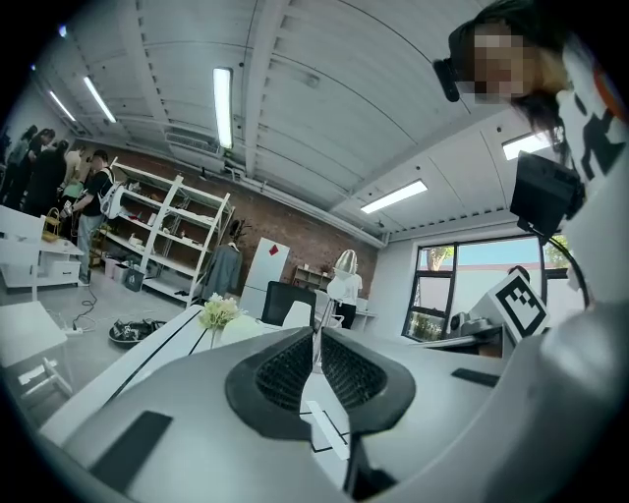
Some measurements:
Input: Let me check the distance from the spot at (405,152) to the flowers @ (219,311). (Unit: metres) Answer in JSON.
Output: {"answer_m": 2.29}
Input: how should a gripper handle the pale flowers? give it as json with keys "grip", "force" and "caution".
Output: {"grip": "hold low down, below the petals", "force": "gentle", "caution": "don't crush or knock the blooms"}
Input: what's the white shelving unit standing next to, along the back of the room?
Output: a brick wall
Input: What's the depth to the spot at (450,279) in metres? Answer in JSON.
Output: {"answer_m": 2.28}
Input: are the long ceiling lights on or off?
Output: on
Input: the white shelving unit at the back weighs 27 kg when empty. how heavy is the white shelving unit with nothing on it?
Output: it weighs 27 kg when empty.
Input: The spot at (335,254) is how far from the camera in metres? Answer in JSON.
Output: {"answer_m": 3.54}
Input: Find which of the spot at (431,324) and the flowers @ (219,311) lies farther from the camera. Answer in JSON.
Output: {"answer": "spot at (431,324)"}
